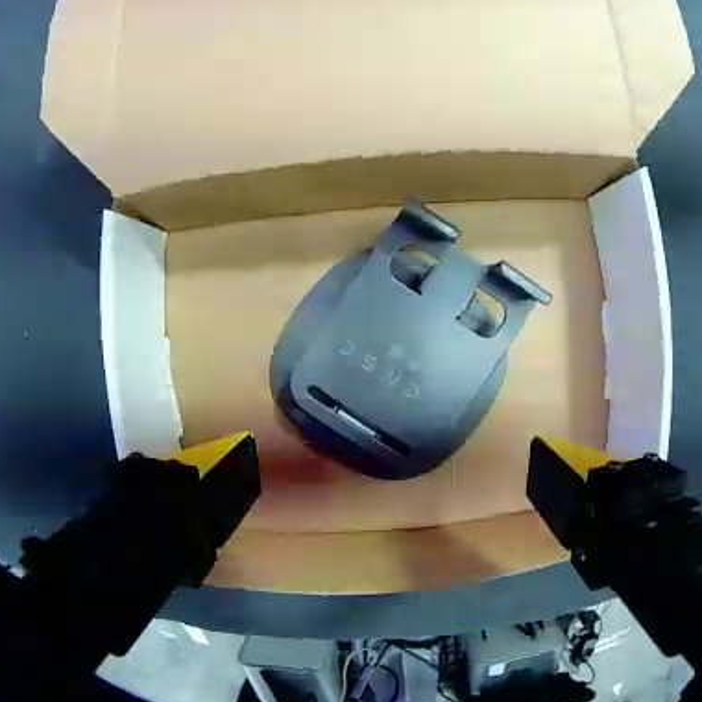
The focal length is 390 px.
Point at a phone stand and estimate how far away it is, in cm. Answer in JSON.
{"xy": [396, 363], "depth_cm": 12.9}
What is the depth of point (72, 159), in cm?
14.5
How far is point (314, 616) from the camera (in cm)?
14.5
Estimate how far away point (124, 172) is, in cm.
9.3
